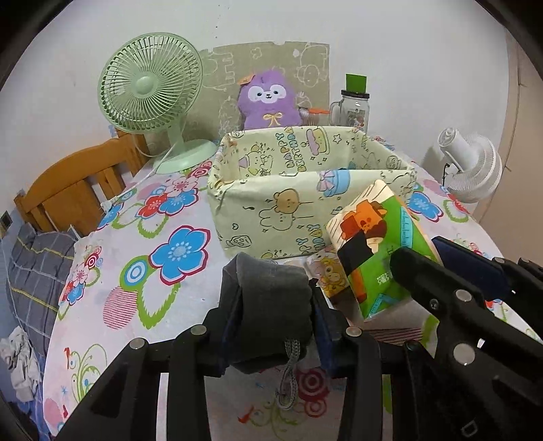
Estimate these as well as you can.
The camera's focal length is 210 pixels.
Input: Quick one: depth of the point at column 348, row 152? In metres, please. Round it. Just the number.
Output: 0.29
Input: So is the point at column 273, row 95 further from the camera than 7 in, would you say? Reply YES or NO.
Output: YES
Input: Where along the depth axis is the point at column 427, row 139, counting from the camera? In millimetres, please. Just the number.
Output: 593
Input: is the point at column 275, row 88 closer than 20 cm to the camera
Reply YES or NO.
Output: NO
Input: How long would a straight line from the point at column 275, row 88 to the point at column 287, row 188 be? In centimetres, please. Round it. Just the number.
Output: 42
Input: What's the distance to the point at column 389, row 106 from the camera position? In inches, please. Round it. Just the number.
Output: 20
